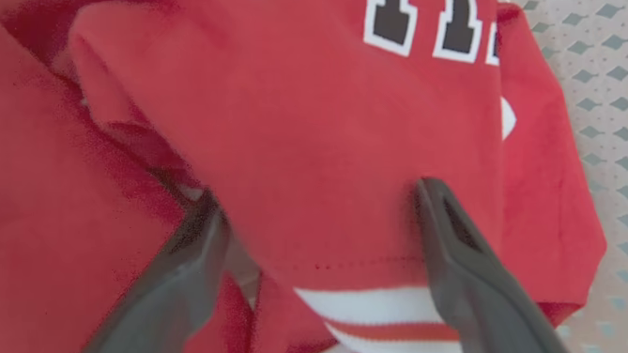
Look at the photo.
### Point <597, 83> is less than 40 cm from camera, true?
yes

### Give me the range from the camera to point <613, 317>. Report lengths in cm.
That's 17.8 cm.

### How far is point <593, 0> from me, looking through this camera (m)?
Approximately 0.168 m.

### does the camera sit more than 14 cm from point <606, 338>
yes

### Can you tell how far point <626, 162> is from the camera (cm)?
17.6 cm.

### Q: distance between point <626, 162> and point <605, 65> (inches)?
About 1.6 in apart.

